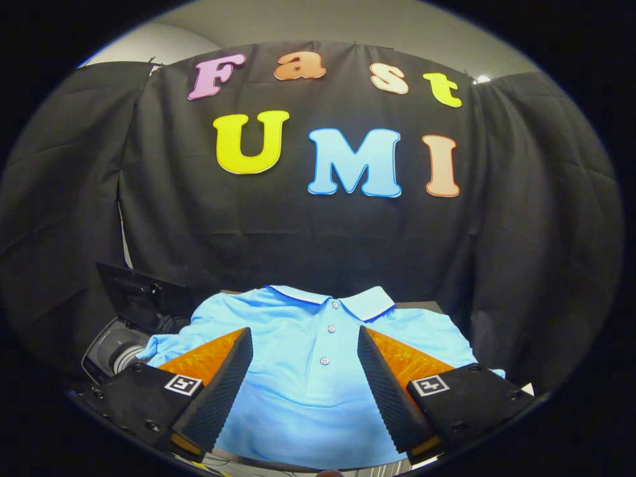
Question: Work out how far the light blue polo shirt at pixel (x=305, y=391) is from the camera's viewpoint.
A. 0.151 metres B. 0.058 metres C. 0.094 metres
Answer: A

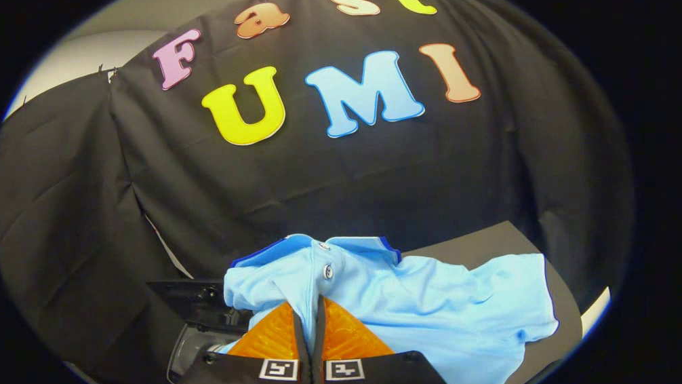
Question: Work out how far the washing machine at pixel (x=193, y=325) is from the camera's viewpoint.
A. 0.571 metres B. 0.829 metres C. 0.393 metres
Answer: C

